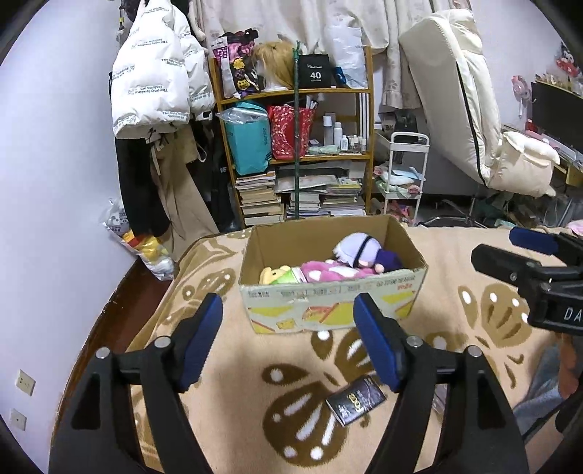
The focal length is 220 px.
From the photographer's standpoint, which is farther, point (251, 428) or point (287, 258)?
point (287, 258)

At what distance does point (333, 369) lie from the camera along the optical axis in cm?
26.8

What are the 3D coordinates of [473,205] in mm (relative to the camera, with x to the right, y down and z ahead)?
(1060, -182, 955)

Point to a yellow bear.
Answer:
(270, 274)

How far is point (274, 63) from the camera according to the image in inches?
30.14

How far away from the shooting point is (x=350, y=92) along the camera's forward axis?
81.8 cm

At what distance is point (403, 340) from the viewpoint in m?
0.072

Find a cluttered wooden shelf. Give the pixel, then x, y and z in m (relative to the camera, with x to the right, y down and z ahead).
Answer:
(295, 153), at (0.031, -0.352, 0.900)

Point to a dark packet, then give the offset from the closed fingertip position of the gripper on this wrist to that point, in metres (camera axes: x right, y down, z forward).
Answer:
[355,401], offset (0.083, 0.166, 0.082)

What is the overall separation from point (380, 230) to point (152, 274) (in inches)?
48.64

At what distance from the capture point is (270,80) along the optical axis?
2.785 feet

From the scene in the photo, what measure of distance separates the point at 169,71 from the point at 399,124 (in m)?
0.894

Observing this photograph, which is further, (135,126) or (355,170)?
(355,170)

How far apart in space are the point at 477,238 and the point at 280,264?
53.2 cm

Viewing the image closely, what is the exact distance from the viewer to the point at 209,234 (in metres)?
1.102

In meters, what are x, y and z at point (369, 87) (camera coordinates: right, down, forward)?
(0.358, -0.660, 0.783)

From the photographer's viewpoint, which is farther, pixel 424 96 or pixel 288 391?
pixel 424 96

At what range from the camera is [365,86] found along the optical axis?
792 mm

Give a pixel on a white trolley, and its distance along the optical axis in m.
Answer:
[405, 171], 0.958 m

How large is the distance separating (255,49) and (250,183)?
0.669 m

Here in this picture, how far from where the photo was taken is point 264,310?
0.277m

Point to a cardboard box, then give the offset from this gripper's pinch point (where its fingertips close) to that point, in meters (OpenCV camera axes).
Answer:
(328,310), offset (0.052, 0.060, 0.149)

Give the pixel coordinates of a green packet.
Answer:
(288, 277)
